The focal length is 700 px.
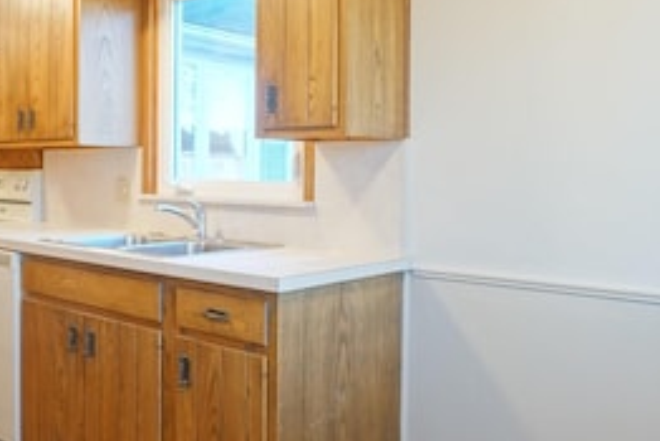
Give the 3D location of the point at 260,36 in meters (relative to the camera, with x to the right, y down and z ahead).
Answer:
(-0.24, -0.63, 2.34)

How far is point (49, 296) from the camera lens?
104 inches

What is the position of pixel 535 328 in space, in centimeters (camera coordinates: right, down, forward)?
(61, 32, 214)

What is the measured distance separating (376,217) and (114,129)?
1447 mm

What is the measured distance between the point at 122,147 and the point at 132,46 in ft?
1.57

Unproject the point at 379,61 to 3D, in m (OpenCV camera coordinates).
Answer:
(0.16, -0.52, 2.25)

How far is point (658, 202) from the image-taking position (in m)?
1.91

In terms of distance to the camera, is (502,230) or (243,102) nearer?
(502,230)

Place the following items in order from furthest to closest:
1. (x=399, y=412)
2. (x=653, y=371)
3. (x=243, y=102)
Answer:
(x=243, y=102)
(x=399, y=412)
(x=653, y=371)

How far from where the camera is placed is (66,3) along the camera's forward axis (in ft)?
10.2

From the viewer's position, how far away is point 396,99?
7.65ft

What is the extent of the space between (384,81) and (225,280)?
826 mm

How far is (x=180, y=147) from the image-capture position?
3.23m

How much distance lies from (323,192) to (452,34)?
0.73m

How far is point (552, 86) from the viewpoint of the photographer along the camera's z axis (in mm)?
2067

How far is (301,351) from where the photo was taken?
6.56 ft

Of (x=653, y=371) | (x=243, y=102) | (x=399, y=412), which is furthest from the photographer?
(x=243, y=102)

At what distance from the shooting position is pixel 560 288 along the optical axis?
208 cm

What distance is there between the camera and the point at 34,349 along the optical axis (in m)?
2.71

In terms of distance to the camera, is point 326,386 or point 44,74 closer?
point 326,386

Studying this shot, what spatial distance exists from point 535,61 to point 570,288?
68 centimetres

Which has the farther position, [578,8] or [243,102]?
[243,102]

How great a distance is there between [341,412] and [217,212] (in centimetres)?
108
